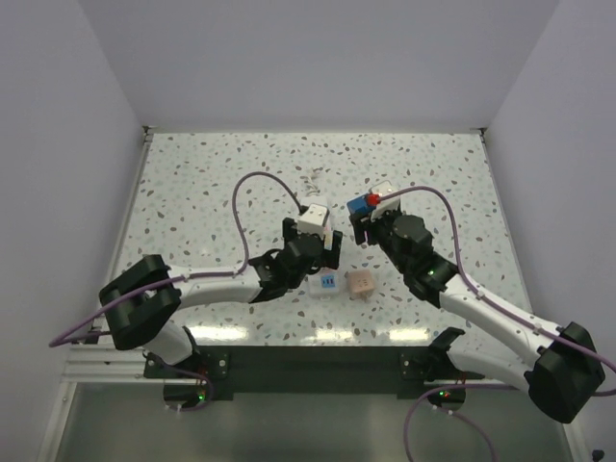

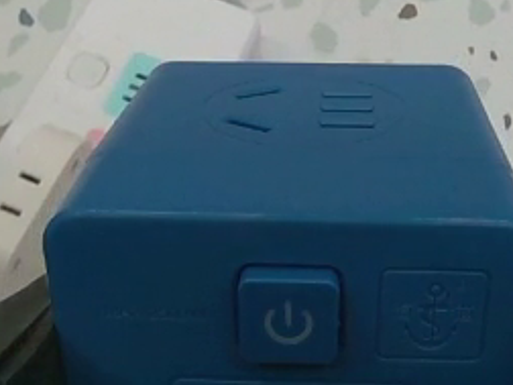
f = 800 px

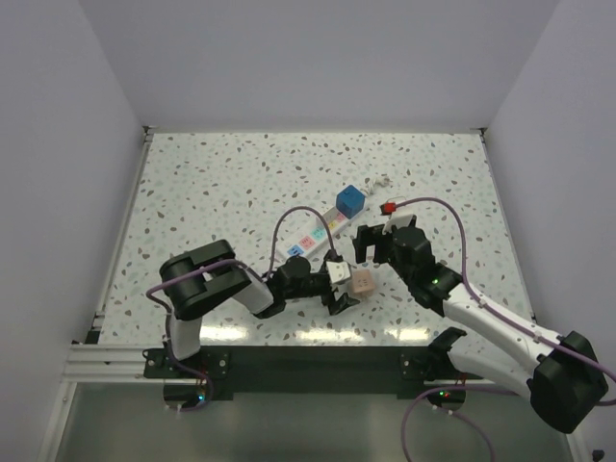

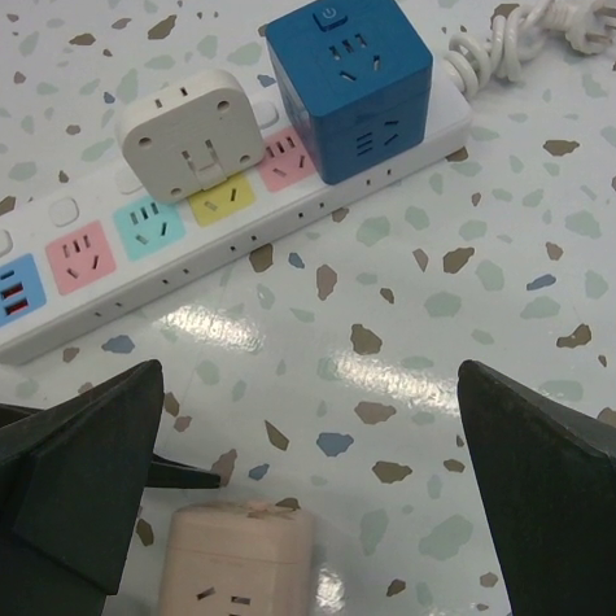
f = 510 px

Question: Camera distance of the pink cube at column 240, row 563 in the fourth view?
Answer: Roughly 201 mm.

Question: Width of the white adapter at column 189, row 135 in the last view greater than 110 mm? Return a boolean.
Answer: False

